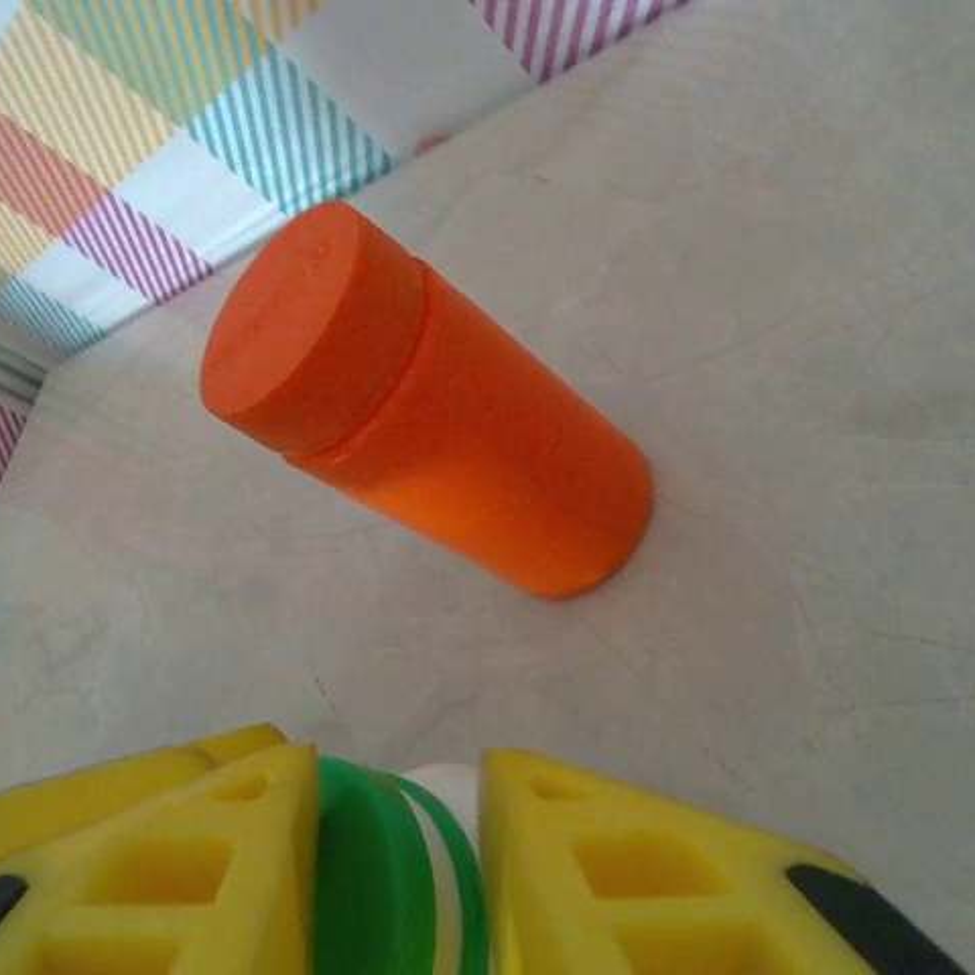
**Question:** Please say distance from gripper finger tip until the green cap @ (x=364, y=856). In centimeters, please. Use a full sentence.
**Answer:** The green cap @ (x=364, y=856) sits 1.0 cm from the gripper's fingertips.

